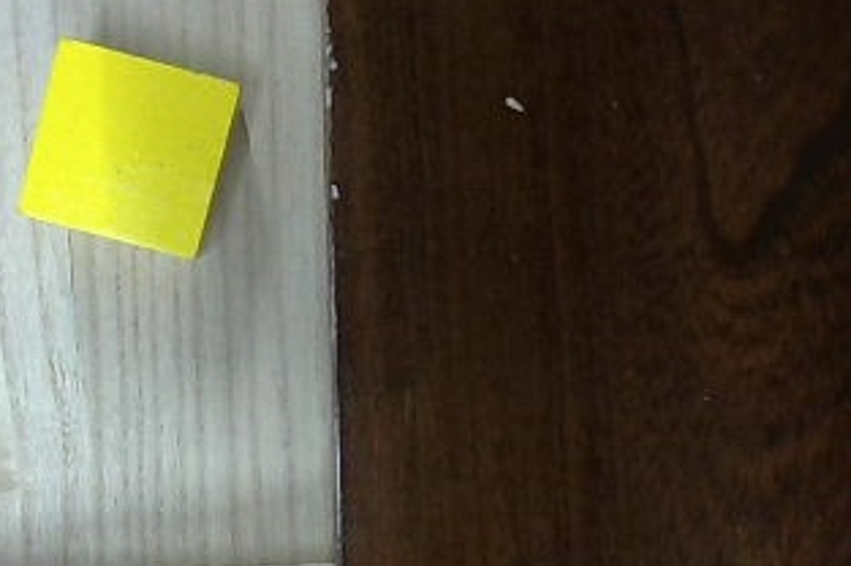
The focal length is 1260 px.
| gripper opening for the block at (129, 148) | 5 cm |
